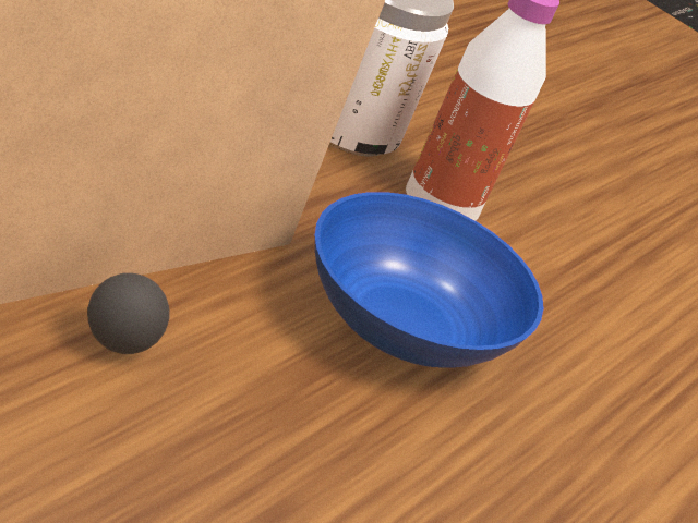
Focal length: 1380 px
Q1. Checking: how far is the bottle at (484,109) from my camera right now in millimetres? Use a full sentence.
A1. Relative to the camera, the bottle at (484,109) sits at a depth of 897 mm.

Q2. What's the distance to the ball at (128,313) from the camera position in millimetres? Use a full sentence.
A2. The ball at (128,313) lies at roughly 706 mm from the camera.

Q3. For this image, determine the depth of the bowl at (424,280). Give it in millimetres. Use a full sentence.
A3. The distance from the camera to the bowl at (424,280) is 870 mm.

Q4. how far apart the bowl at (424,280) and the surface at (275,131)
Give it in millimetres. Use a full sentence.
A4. The bowl at (424,280) and the surface at (275,131) are 152 mm apart.

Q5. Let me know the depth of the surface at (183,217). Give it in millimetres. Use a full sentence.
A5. In this image, the depth of the surface at (183,217) is roughly 782 mm.

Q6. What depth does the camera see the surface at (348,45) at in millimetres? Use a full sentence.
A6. In camera coordinates, the surface at (348,45) has a depth of 774 mm.

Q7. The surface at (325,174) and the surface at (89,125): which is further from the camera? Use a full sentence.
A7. Between the surface at (325,174) and the surface at (89,125), the greater distance from the camera belongs to the surface at (325,174).

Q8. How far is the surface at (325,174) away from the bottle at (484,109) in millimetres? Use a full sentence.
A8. The 3D distance between the surface at (325,174) and the bottle at (484,109) comes to 121 mm.

